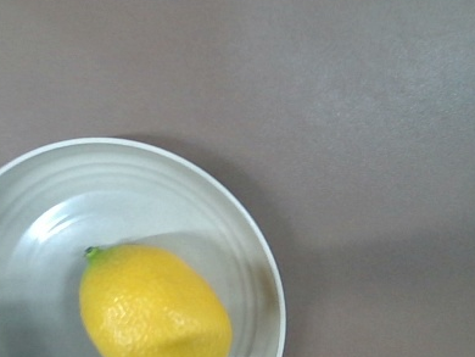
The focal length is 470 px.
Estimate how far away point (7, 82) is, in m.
0.275
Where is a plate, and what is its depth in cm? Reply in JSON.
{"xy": [77, 194], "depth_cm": 26.7}
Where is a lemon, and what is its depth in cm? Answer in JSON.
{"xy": [156, 319], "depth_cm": 21.1}
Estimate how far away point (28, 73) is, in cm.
27.3
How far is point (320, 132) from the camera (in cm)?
25.6
